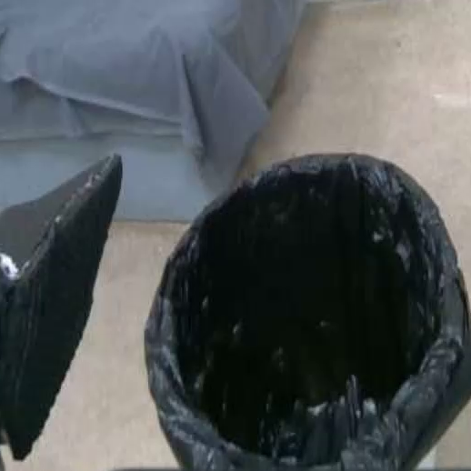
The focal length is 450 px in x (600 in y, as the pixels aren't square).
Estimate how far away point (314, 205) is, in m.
0.460
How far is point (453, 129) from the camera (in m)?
0.836
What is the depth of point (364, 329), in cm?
52.1
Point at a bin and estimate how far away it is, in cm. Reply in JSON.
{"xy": [312, 305], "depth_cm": 52.6}
